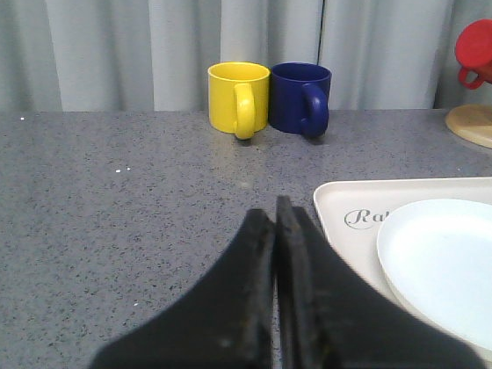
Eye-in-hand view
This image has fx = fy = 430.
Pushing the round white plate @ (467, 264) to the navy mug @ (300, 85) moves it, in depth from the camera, farther
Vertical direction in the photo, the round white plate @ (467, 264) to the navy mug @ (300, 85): up.
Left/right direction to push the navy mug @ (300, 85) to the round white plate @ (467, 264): right.
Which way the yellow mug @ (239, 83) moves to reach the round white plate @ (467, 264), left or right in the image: right.
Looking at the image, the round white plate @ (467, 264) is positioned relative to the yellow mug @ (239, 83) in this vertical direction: down.
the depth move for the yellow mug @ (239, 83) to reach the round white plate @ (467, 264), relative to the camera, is closer
